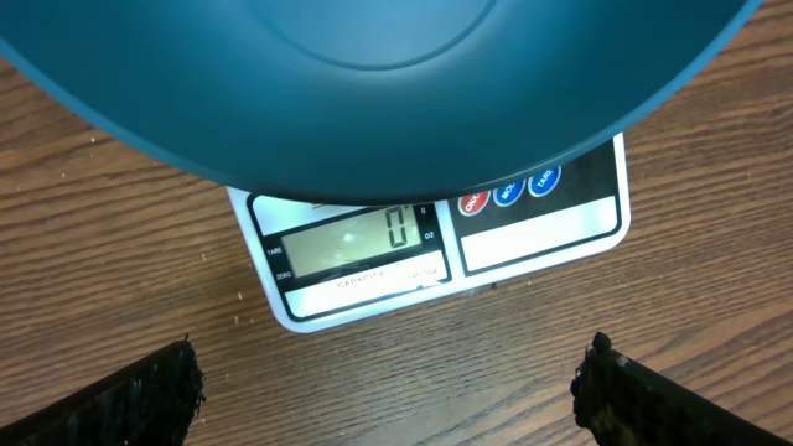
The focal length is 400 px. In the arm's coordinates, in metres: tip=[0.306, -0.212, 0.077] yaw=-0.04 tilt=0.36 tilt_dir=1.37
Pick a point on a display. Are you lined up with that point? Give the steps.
Display: at (359, 242)
Spot straight below the gripper: (385, 290)
Offset right in the picture ≈ -0.010 m
Offset up in the picture ≈ 0.020 m
Picture right, in the arm's axes = (cos(yaw), sin(yaw)) = (cos(-0.04), sin(-0.04)) = (0.999, -0.040)
Picture up, in the arm's axes = (-sin(yaw), cos(yaw)) = (0.040, 0.999)
Move = offset right × picture right + offset up × picture up = -0.010 × (0.999, -0.040) + 0.020 × (0.040, 0.999) = (-0.009, 0.020) m
New position = tip + move = (0.306, -0.212) + (-0.009, 0.020) = (0.297, -0.192) m
Distance to move = √((-0.009)² + 0.020²) = 0.022 m
Lined up (within 0.02 m)? 0.022 ≥ 0.02, so no
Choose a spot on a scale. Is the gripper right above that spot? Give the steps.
Scale: at (534, 236)
Spot straight below the gripper: (385, 290)
Offset right in the picture ≈ 0.061 m
Offset up in the picture ≈ 0.022 m
Picture right, in the arm's axes = (cos(yaw), sin(yaw)) = (cos(-0.04), sin(-0.04)) = (0.999, -0.040)
Picture up, in the arm's axes = (-sin(yaw), cos(yaw)) = (0.040, 0.999)
Move = offset right × picture right + offset up × picture up = 0.061 × (0.999, -0.040) + 0.022 × (0.040, 0.999) = (0.062, 0.020) m
New position = tip + move = (0.306, -0.212) + (0.062, 0.020) = (0.368, -0.192) m
Distance to move = √(0.062² + 0.020²) = 0.065 m
Lined up (within 0.02 m)? 0.065 ≥ 0.02, so no
